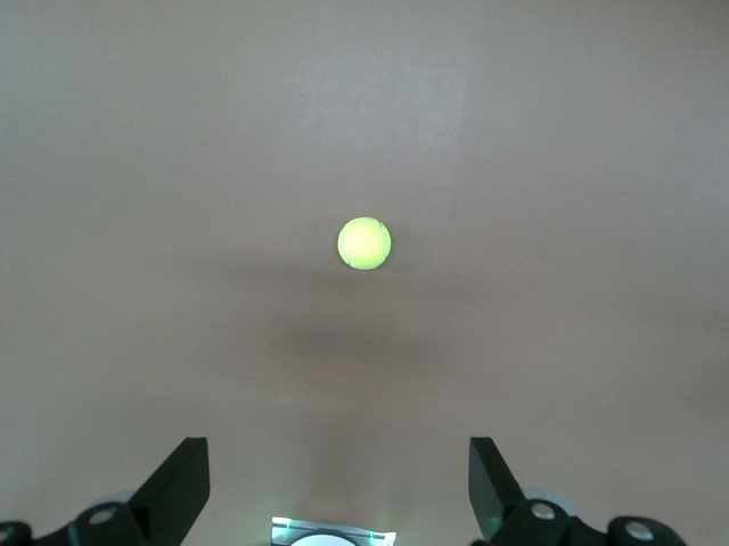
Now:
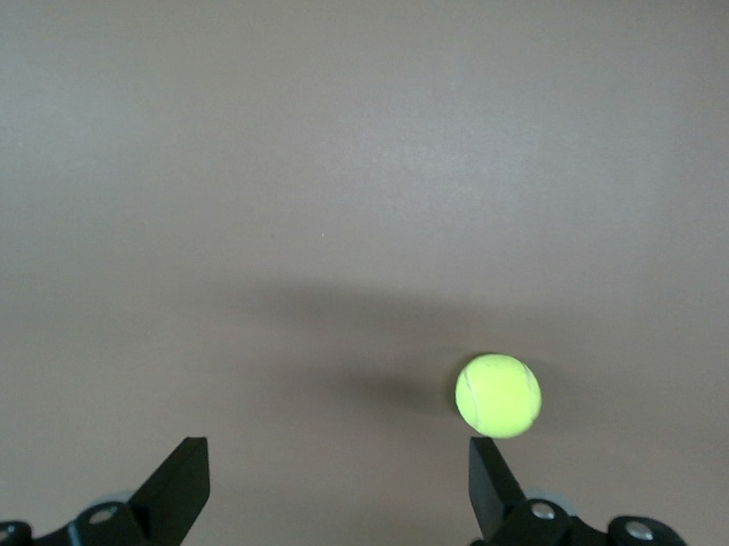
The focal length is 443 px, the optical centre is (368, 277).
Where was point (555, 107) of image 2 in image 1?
[396, 46]
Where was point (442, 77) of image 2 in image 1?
[319, 25]
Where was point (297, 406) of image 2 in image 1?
[234, 266]
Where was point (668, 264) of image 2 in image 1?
[473, 154]
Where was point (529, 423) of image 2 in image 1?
[383, 259]
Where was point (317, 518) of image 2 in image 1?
[254, 344]
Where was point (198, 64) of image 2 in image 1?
[140, 13]
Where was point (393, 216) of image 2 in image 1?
[291, 126]
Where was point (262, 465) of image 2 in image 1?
[212, 311]
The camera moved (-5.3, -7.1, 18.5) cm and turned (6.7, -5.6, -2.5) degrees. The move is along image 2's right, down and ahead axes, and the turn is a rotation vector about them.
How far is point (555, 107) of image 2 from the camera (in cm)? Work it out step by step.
Same point in image 1: (396, 46)
Lens distortion: small
Without the rotation = (396, 46) rotated by (-6.7, 5.6, 2.5) degrees = (446, 108)
Parallax in x = 446 - 555 = -109 px
Pixels from centre = 446 - 368 = 78 px
Depth = (focal length * move right - pixels from centre * move ahead) / parallax = (443 * (-5.3) - 78 * 18.5) / (-109) = (-2347.9 - 1443) / (-109) = -3790.9 / (-109) = 34.8 cm
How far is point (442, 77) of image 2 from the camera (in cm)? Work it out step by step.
Same point in image 1: (319, 25)
Lens distortion: small
Without the rotation = (319, 25) rotated by (-6.7, 5.6, 2.5) degrees = (373, 90)
Parallax in x = 373 - 442 = -69 px
Pixels from centre = 373 - 368 = 5 px
Depth = (focal length * move right - pixels from centre * move ahead) / parallax = (443 * (-5.3) - 5 * 18.5) / (-69) = (-2347.9 - 92.5) / (-69) = -2440.4 / (-69) = 35.4 cm
